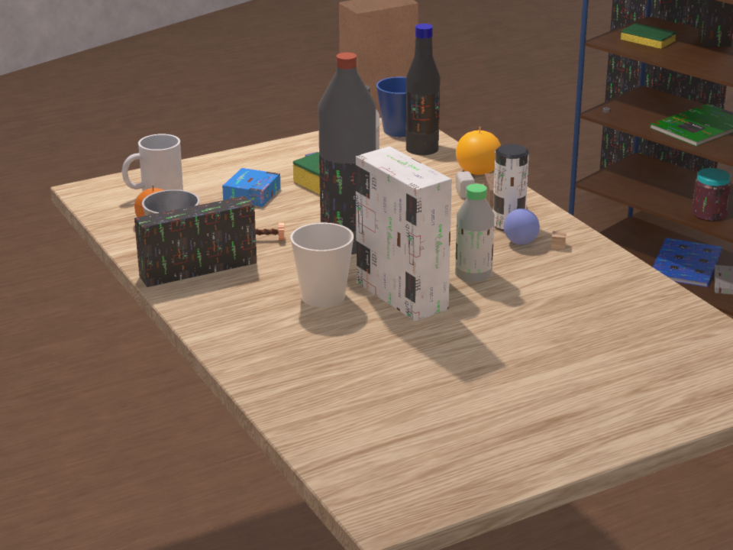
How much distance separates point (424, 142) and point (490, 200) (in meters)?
0.258

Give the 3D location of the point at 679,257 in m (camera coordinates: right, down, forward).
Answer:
(0.819, -0.047, 3.861)

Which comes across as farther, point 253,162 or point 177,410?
point 177,410

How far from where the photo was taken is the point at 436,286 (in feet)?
6.950

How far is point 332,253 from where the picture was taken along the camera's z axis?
6.912 ft

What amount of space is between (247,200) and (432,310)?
34.2cm

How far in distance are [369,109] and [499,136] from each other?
2467mm

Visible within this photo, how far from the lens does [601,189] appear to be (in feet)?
12.476

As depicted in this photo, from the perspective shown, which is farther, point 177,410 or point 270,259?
point 177,410

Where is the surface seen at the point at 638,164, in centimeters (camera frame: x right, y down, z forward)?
(72.8, -29.5, 394.4)

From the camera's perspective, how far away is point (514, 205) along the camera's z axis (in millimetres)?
2352

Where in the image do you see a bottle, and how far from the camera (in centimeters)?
[343,141], 221.9 centimeters

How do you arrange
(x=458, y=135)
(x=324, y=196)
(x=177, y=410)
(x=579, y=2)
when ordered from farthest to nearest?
(x=579, y=2) → (x=458, y=135) → (x=177, y=410) → (x=324, y=196)

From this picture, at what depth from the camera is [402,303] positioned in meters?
2.134

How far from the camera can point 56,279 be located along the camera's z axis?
3.804m

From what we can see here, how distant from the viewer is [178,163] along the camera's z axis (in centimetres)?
247.7

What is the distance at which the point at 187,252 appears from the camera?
2.219 m

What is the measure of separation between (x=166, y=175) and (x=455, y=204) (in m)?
0.486
